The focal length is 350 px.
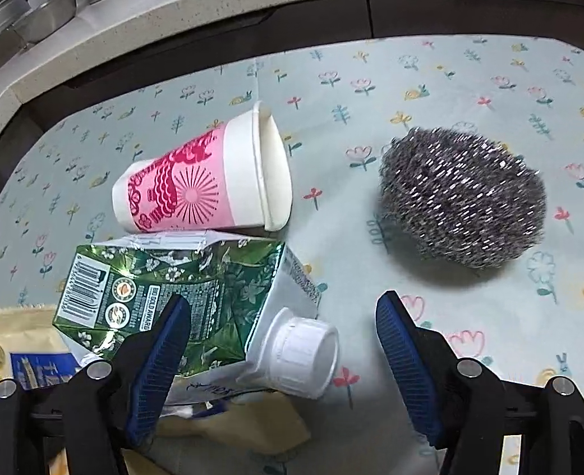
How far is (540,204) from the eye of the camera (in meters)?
0.110

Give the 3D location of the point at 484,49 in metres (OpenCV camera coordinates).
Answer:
(0.168, -0.158, 0.234)

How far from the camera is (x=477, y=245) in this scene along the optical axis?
10.9 cm

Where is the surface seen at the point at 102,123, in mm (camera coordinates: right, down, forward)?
(-203, -120, 319)

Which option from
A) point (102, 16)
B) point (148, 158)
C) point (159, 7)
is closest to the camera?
point (148, 158)

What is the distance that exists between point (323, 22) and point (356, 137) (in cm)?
21.8

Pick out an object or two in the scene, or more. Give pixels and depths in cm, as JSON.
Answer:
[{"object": "pale blue floral cloth", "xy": [561, 105], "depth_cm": 18.0}]

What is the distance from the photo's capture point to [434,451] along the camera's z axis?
10.5 centimetres

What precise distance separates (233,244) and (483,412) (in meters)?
0.104

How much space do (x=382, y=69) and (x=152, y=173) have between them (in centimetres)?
19.0

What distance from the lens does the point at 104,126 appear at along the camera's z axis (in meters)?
0.312

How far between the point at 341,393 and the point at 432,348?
5.6cm

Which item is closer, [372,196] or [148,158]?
[372,196]

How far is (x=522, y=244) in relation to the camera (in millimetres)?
111

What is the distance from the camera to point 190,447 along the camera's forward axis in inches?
4.97

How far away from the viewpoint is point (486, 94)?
0.202 meters

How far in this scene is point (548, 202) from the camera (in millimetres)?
147

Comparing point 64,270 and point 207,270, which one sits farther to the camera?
point 64,270
